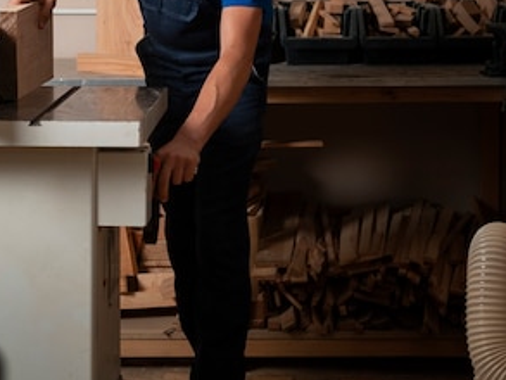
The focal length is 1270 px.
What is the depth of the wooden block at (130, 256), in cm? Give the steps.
Edge pixels: (129, 228), (129, 294)
Actual size ~ 21.9 cm
Size in pixels = 294 - 228 = 66 px
Distance = focal length * actual size / size in pixels = 1270 * 21.9 / 66 = 421.4 cm
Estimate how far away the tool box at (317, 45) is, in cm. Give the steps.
Edge pixels: (280, 37), (359, 37)
Actual size ~ 26.7 cm
Size in pixels = 359 - 280 = 79 px
Distance = focal length * actual size / size in pixels = 1270 * 26.7 / 79 = 429.2 cm
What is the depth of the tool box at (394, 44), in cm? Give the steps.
Edge pixels: (358, 33), (441, 34)
Actual size ~ 28.4 cm
Size in pixels = sqrt((441 - 358)**2 + (34 - 33)**2) = 83 px
Distance = focal length * actual size / size in pixels = 1270 * 28.4 / 83 = 434.6 cm
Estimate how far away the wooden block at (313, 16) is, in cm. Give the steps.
Edge pixels: (322, 0), (307, 37)
Actual size ~ 13.9 cm
Size in pixels = sqrt((322 - 307)**2 + (37 - 0)**2) = 40 px
Distance = focal length * actual size / size in pixels = 1270 * 13.9 / 40 = 441.3 cm
